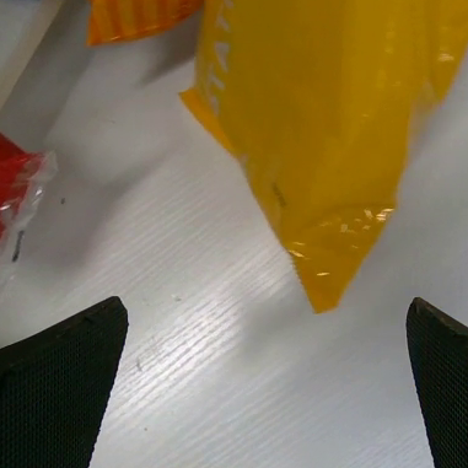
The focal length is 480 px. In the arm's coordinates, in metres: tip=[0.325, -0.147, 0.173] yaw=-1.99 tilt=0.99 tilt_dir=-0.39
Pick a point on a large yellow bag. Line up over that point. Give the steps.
Large yellow bag: at (324, 47)
Going straight down, the gripper lands at: (284, 305)
Error right in the picture ≈ 0.018 m
Error up in the picture ≈ 0.082 m
Picture right, in the arm's axes = (cos(yaw), sin(yaw)) = (cos(-1.99), sin(-1.99)) = (-0.407, -0.913)
Picture up, in the arm's axes = (-sin(yaw), cos(yaw)) = (0.913, -0.407)
Move = error right × picture right + error up × picture up = 0.018 × (-0.407, -0.913) + 0.082 × (0.913, -0.407) = (0.068, -0.050) m
New position = tip + move = (0.325, -0.147) + (0.068, -0.050) = (0.393, -0.197) m
Length of the move = √(0.068² + (-0.050)²) = 0.084 m
Lined up already (within 0.02 m)? 0.084 ≥ 0.02, so no
